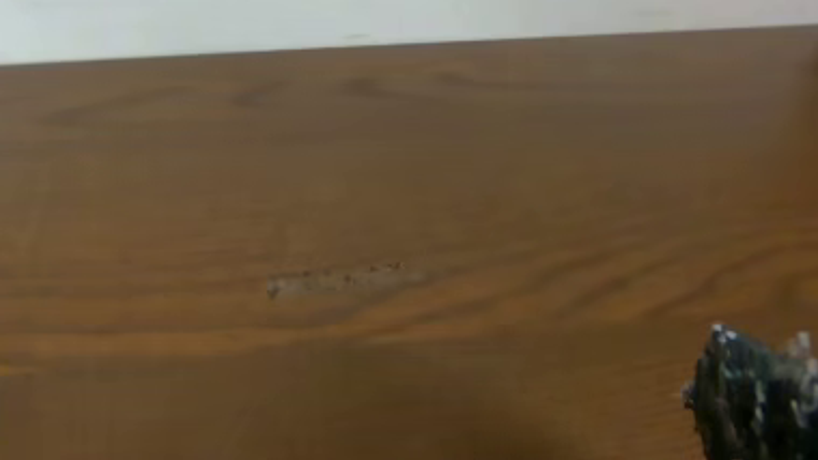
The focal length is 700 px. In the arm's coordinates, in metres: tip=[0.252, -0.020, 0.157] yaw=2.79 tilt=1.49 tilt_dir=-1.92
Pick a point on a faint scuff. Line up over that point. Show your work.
Faint scuff: pixel (336, 284)
Going straight down, the gripper lands: below the picture
Error right in the picture: about -0.004 m
Error up in the picture: about 0.213 m
Picture right, in the arm's axes = (cos(yaw), sin(yaw)) = (cos(2.79), sin(2.79)) = (-0.939, 0.344)
Picture up, in the arm's axes = (-sin(yaw), cos(yaw)) = (-0.344, -0.939)
Move = error right * picture right + error up * picture up = -0.004 * (-0.939, 0.344) + 0.213 * (-0.344, -0.939) = (-0.070, -0.201) m
New position = tip + move = (0.252, -0.020) + (-0.070, -0.201) = (0.182, -0.221) m
Distance to move = sqrt((-0.070)^2 + (-0.201)^2) = 0.213 m
Lined up to begin with (within 0.02 m)? 0.213 >= 0.02, so no
